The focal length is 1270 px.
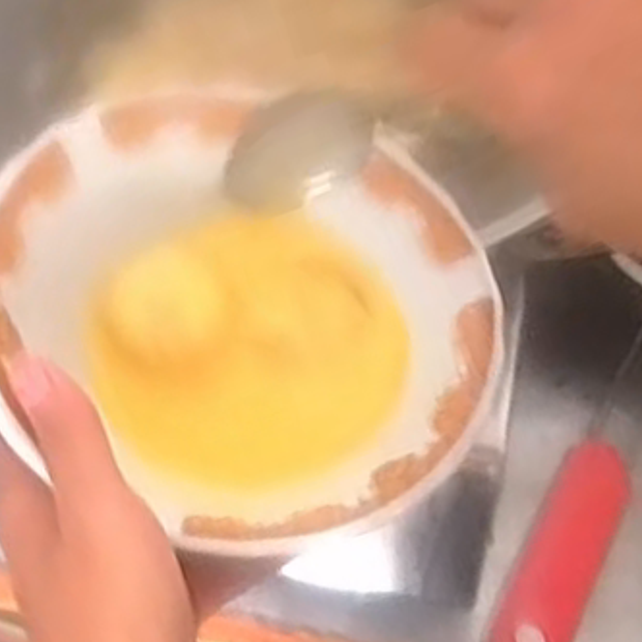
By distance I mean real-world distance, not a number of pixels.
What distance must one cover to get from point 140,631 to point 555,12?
18.7 centimetres

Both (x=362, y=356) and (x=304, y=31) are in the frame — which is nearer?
(x=362, y=356)

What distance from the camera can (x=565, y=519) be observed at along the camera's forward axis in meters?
0.488

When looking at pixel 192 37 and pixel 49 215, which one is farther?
pixel 192 37

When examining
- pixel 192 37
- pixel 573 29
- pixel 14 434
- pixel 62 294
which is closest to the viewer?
pixel 573 29

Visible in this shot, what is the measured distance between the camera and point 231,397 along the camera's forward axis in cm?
42.5

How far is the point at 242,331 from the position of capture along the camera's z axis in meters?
0.434

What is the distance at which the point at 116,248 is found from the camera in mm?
429

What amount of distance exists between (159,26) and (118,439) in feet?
0.980

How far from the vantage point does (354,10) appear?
2.130 feet

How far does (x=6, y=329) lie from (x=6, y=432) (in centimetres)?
4.0

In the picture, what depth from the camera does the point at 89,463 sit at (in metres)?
0.348

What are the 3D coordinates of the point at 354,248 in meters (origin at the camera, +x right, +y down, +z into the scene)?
(0.011, -0.024, 0.442)

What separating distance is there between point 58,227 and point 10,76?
21.7 cm

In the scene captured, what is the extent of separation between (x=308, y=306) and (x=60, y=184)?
92 mm

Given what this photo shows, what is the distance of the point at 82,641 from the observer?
0.326 m

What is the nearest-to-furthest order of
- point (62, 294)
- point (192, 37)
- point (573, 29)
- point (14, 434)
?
point (573, 29) → point (14, 434) → point (62, 294) → point (192, 37)

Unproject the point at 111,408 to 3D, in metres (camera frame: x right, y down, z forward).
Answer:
(-0.069, 0.029, 0.414)

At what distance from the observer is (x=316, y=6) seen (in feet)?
2.141

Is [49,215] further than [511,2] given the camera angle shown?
Yes

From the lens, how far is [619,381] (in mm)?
624

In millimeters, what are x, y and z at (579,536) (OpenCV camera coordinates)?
(99, 83, 488)
